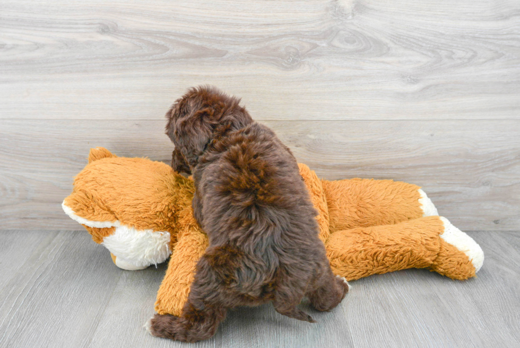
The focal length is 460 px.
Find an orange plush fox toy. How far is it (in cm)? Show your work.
Position in the image: (342, 218)
Edge pixels: (62, 205), (479, 246)
Size in pixels = sqrt((479 - 62)^2 + (246 - 205)^2) = 419 px
Real size: about 66.2 cm
Depth = focal length * real size / size in pixels = 460 * 66.2 / 419 = 72.7 cm
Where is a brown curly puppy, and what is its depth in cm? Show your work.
Position in the image: (244, 218)
Edge pixels: (215, 88), (278, 312)
Size in pixels = sqrt((278 - 215)^2 + (312 - 88)^2) = 233 px
Real size: about 29.9 cm
Depth = focal length * real size / size in pixels = 460 * 29.9 / 233 = 59.0 cm
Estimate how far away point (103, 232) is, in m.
0.697
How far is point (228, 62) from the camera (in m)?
0.760
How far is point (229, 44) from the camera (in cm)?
75.2
